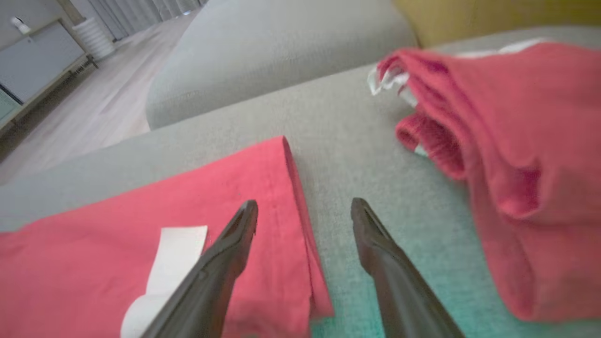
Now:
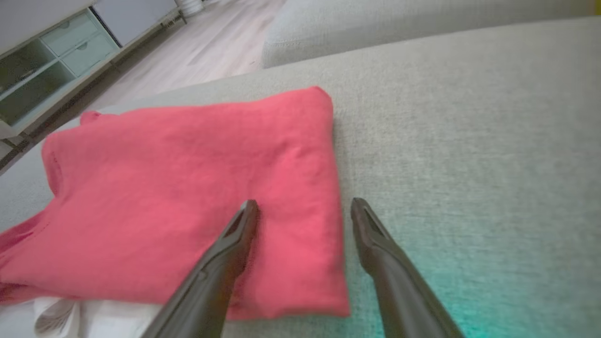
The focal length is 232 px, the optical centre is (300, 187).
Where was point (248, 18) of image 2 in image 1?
[161, 57]
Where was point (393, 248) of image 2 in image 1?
on the gripper
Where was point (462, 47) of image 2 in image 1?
[259, 118]
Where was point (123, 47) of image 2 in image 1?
[24, 103]
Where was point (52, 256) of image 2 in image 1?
out of view
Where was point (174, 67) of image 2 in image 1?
[86, 117]
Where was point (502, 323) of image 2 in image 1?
out of view
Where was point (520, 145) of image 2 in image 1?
hidden
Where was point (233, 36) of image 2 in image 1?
[147, 77]
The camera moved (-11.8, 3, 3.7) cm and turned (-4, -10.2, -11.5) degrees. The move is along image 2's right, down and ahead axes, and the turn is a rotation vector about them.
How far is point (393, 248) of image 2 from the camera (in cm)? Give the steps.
Same point in image 1: it moves with the camera, so can't triangulate
Depth by eye ~ 7.8 cm
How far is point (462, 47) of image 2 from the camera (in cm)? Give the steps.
Same point in image 1: (259, 118)
Lens distortion: small
With the camera's turn undone = (259, 118) rotated by (4, 10.2, 11.5) degrees = (316, 98)
Shift in x = 316 - 462 = -146 px
Pixels from centre = 316 - 300 = 16 px
Depth = (focal length * move right - pixels from centre * move ahead) / shift = (232 * (-11.8) - 16 * 3.7) / (-146) = (-2737.6 - 59.2) / (-146) = -2796.8 / (-146) = 19.2 cm
